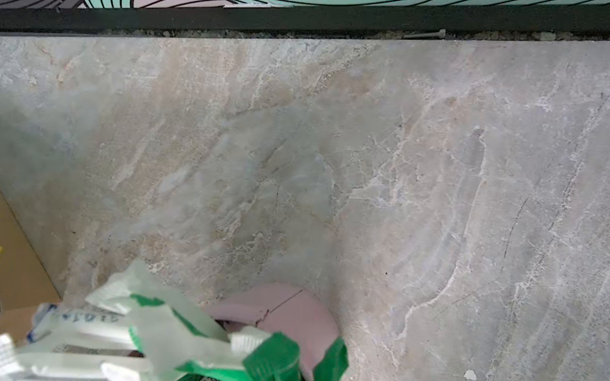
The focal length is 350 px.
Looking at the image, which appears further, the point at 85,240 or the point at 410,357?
the point at 85,240

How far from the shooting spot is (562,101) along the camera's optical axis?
0.944 ft

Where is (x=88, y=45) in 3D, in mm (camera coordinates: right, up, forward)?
(-211, 132, 346)

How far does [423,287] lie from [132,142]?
0.281m

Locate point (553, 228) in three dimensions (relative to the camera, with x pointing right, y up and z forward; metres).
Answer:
(0.189, -0.028, 0.272)

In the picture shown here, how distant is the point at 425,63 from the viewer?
30.6 centimetres

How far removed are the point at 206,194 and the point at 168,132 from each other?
2.64 inches

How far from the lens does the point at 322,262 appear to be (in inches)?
11.30

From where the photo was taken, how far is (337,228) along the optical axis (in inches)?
11.43

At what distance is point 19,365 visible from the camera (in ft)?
0.252

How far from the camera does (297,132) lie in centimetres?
30.8

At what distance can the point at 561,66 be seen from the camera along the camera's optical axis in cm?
29.3

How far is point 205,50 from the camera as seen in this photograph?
0.330 meters

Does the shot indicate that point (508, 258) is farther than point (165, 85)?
No

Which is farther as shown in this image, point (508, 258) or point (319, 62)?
point (319, 62)

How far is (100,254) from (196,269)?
0.092m

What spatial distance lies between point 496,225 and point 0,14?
531 mm

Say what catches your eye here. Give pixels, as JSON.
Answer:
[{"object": "holder", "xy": [295, 317]}]
